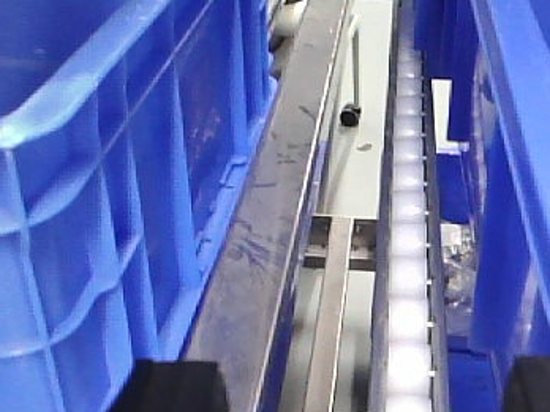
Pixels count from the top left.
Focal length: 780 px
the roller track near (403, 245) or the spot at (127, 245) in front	The spot at (127, 245).
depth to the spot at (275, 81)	604 millimeters.
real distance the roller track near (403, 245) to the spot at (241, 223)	102 millimeters.
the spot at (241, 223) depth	442 millimeters.
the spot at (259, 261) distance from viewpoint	414 millimeters.
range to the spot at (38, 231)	239 millimeters.
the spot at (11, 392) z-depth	273 millimeters.
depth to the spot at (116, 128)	270 millimeters.
